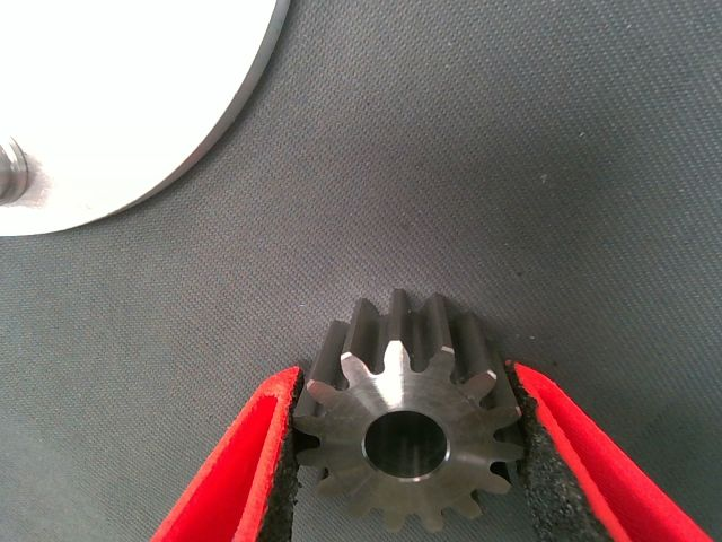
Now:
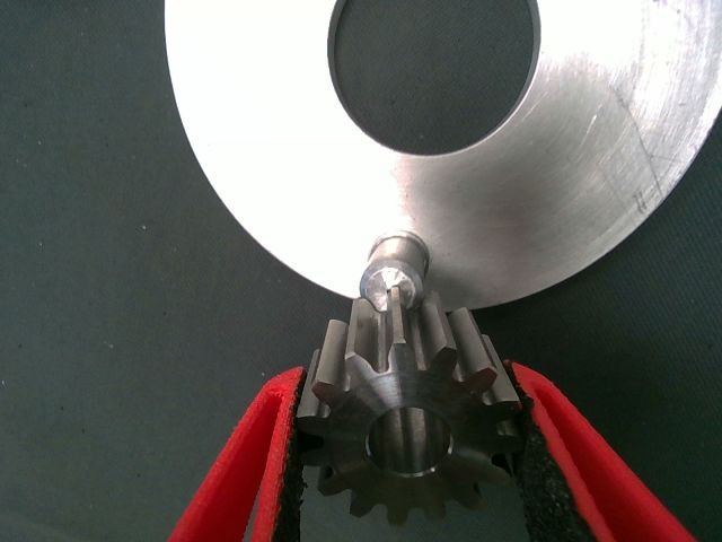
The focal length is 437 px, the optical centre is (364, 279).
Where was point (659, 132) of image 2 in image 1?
out of view
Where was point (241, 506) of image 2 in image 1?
on the gripper
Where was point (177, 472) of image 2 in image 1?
out of view
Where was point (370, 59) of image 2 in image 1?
out of view
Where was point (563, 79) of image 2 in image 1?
out of view
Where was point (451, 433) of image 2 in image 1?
on the gripper
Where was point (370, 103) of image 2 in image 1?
out of view
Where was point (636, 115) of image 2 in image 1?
out of view
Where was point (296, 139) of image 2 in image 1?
out of view
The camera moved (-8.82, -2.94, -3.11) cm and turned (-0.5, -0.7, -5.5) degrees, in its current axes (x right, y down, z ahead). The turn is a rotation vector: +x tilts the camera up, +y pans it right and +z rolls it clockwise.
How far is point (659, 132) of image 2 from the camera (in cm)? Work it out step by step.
Same point in image 1: out of view, so can't triangulate
Depth ≈ 10.2 cm
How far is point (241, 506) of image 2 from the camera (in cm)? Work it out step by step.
Same point in image 1: it moves with the camera, so can't triangulate
Depth ≈ 7.1 cm
